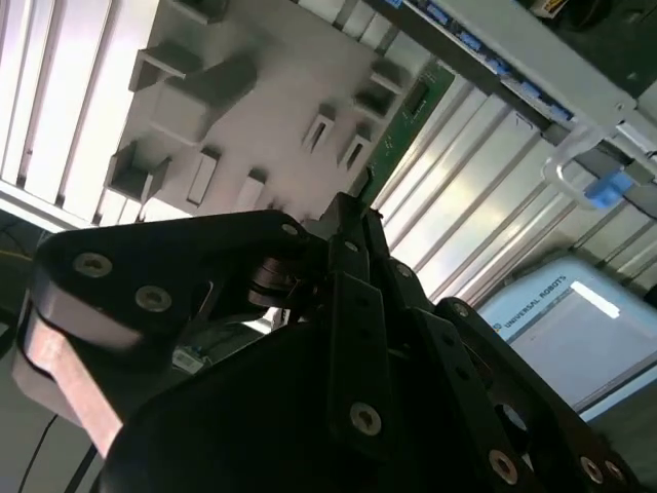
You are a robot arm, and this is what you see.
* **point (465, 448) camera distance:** 6.8 centimeters
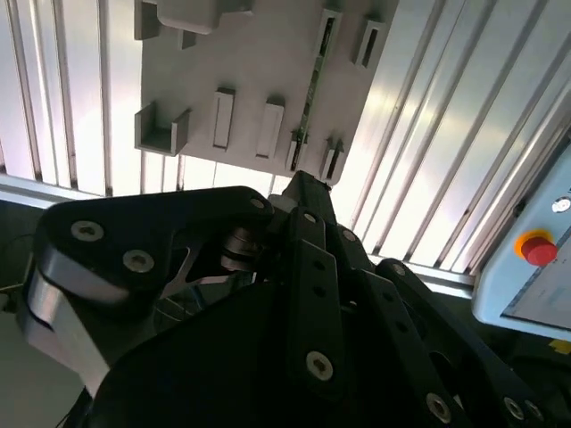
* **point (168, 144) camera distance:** 32.9 centimeters
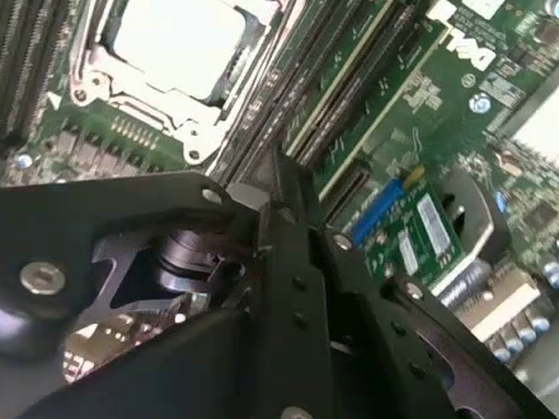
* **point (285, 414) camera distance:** 6.6 centimeters
